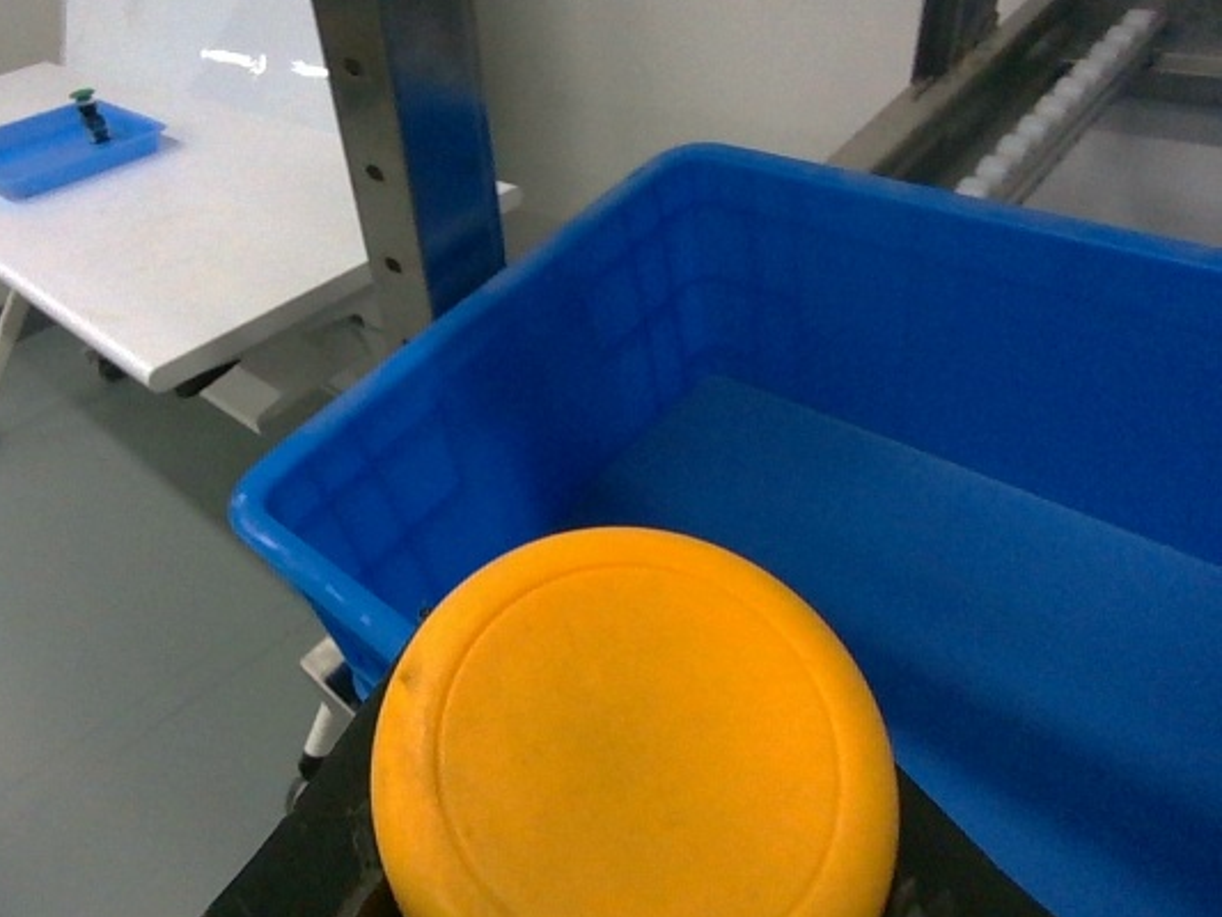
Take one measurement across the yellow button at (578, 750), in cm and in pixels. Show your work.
Actual size ≈ 3.8 cm
Edge pixels: (372, 750), (890, 750)
Apparent size = 890 − 372 = 518 px
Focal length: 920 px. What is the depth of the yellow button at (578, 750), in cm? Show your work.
Depth = focal length × actual size / apparent size = 920 × 3.8 / 518 = 6.7 cm
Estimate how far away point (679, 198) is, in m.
0.502
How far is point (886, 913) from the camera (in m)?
0.062
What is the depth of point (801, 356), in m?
0.526
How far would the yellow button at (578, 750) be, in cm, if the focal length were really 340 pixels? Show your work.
Depth = focal length × actual size / apparent size = 340 × 3.8 / 518 = 2.5 cm
